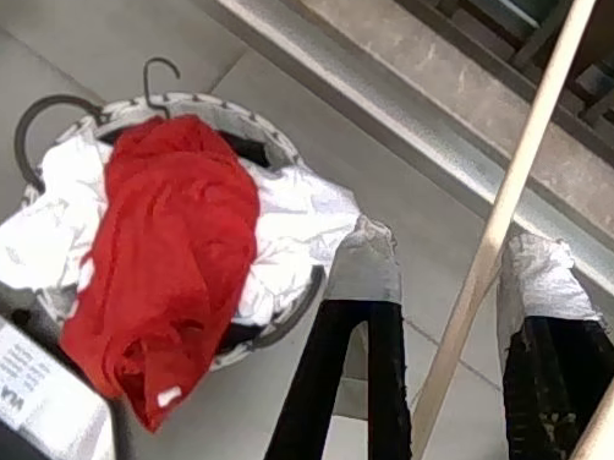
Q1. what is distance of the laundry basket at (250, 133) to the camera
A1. 111.5 cm

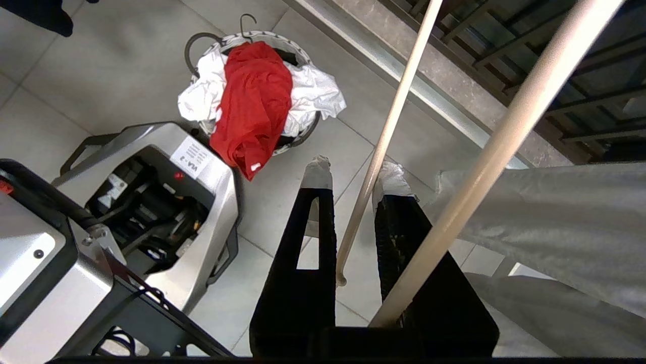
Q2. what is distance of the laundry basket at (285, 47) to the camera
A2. 101.4 cm

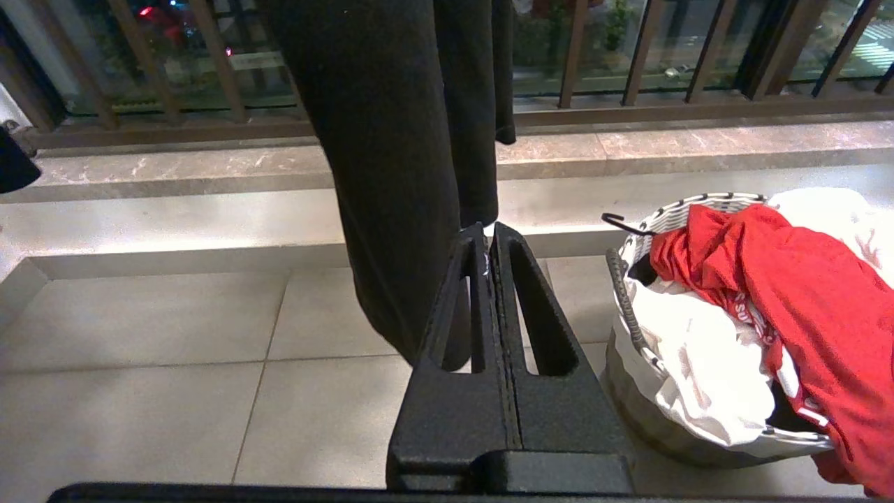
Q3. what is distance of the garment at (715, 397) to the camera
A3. 49.7 cm

